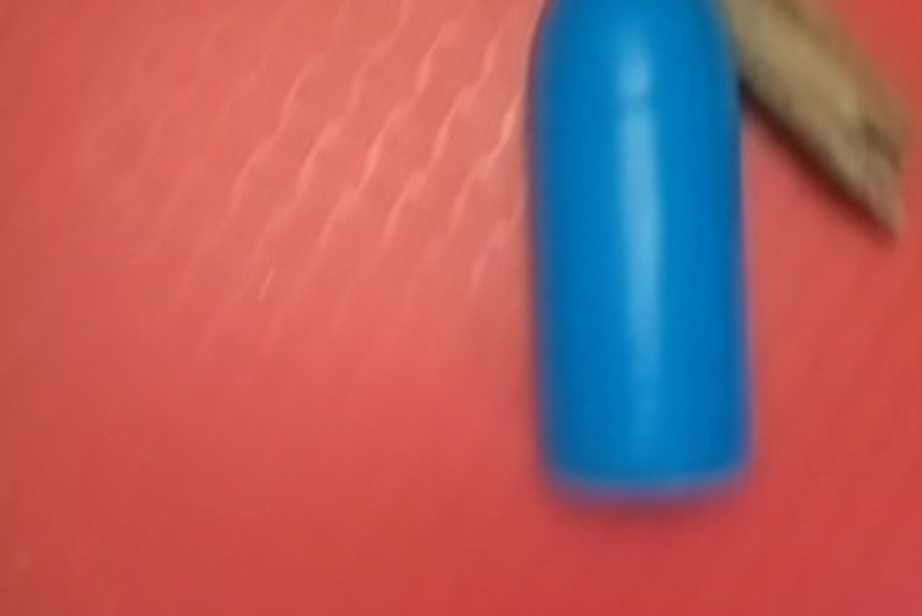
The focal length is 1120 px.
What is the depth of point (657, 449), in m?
0.160
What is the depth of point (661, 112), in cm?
16.1
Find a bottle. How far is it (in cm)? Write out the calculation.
Location: (641, 270)
Edge pixels: (528, 130), (737, 122)
Span in pixels = sqrt((737 - 528)^2 + (130 - 122)^2) = 209 px
True span: about 3.2 cm
Depth = focal length * true span / span in pixels = 1120 * 3.2 / 209 = 17.1 cm
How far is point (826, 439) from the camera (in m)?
0.192
